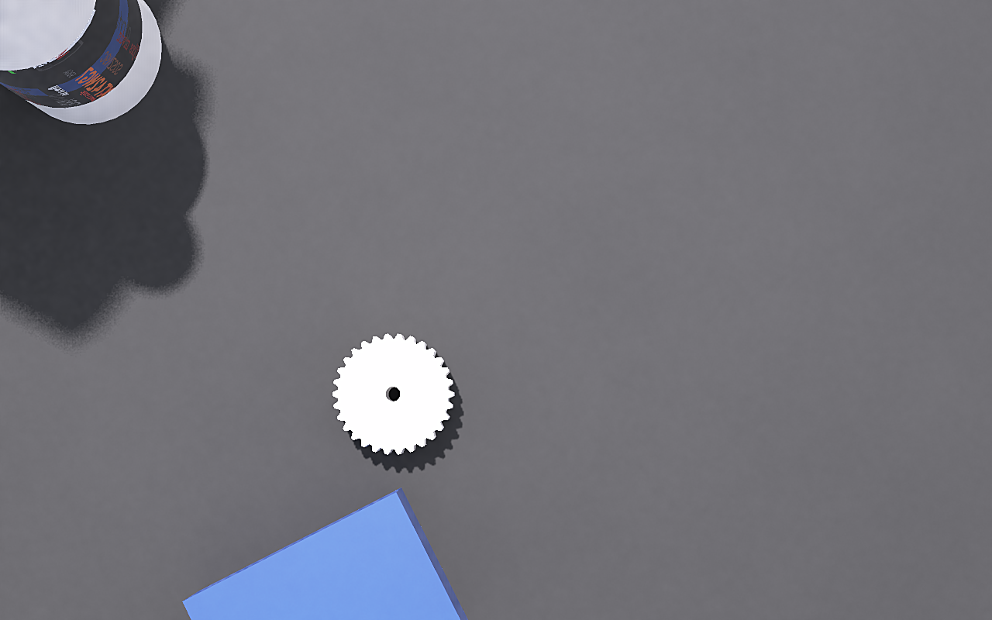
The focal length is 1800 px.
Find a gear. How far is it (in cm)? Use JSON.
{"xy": [375, 403], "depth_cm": 68.9}
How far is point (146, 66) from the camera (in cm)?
69.6
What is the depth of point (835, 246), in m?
0.712
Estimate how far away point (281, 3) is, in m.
0.717
